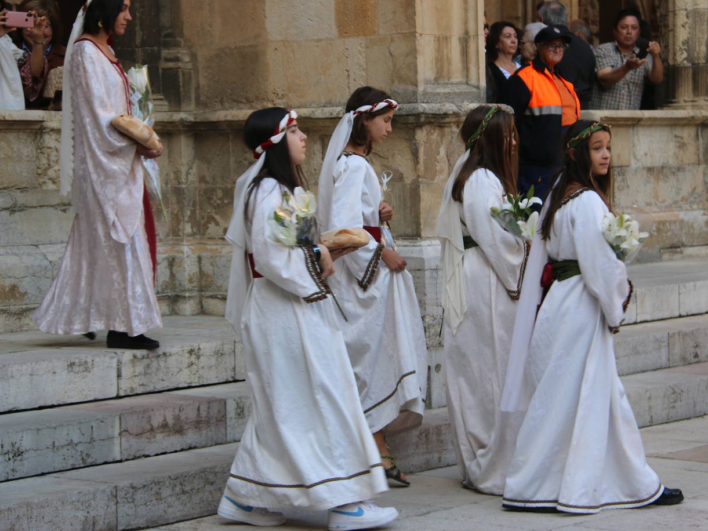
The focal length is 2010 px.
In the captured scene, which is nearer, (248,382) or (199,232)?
(248,382)

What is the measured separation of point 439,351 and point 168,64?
3525 mm

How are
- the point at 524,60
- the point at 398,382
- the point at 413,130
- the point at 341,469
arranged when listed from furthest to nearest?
the point at 524,60 → the point at 413,130 → the point at 398,382 → the point at 341,469

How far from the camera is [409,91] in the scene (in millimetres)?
13005

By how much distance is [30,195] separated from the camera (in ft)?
41.7

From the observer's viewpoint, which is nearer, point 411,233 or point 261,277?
point 261,277

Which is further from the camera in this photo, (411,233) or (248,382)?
(411,233)

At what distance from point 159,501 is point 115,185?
2452mm

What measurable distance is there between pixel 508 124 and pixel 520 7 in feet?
37.5

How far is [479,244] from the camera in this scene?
10087 mm

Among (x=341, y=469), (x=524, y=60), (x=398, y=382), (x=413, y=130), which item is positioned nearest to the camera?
(x=341, y=469)

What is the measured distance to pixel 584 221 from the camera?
9.06 m

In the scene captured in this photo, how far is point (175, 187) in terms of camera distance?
1429cm

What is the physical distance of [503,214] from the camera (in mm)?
9796

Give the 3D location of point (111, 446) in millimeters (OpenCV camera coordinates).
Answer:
(-1135, 846, 9406)

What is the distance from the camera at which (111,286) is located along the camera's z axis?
10696 mm

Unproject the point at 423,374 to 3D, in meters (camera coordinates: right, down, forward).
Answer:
(0.36, 0.56, 10.34)

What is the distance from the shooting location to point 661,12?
19.3 metres

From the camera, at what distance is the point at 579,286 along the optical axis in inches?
362

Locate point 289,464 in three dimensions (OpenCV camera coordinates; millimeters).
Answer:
(-269, 833, 8422)

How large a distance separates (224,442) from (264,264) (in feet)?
6.55

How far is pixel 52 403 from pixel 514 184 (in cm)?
254

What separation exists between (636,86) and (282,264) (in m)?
10.2
